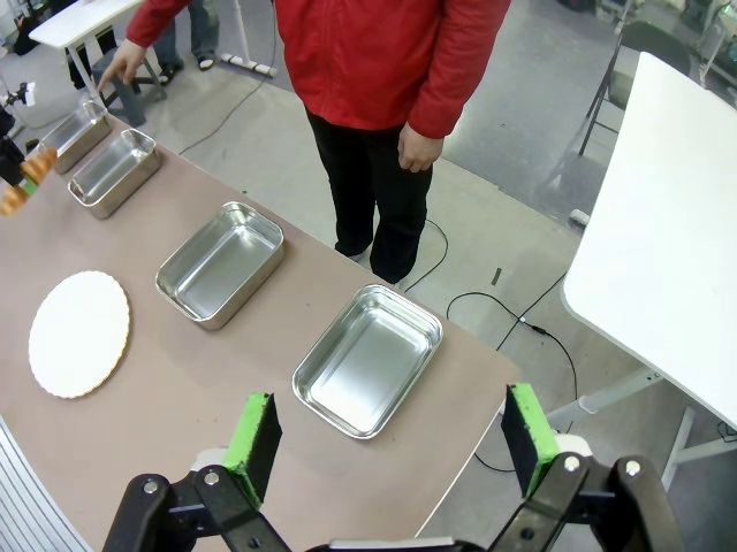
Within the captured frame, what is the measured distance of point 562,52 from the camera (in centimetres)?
249.6

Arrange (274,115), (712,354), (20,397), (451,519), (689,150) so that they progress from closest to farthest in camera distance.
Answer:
(20,397) < (712,354) < (689,150) < (451,519) < (274,115)

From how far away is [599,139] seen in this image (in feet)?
6.705

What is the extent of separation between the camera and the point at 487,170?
6.252 feet

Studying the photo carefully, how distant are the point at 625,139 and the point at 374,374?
2.607ft

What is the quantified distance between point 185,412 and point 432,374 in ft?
1.126

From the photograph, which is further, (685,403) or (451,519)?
(685,403)

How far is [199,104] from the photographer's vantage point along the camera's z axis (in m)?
2.189

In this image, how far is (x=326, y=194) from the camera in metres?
1.839

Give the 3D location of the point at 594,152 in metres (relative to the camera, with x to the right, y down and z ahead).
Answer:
(1.250, -0.732, 1.996)

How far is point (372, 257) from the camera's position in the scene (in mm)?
1496

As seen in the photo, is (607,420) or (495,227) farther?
(495,227)

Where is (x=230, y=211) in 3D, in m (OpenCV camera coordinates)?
(-0.215, -0.114, 0.615)

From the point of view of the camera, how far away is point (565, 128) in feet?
6.823

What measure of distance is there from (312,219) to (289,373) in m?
1.299

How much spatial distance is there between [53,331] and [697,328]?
112.5 cm

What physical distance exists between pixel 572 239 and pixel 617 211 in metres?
1.114

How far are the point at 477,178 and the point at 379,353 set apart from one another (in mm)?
1527

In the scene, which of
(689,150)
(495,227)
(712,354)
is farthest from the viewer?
(495,227)

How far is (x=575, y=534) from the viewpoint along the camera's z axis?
115.9 centimetres

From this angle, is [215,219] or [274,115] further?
[274,115]

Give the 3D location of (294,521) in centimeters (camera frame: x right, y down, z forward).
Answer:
(-9.3, 29.6, 45.4)

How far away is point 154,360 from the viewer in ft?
1.805
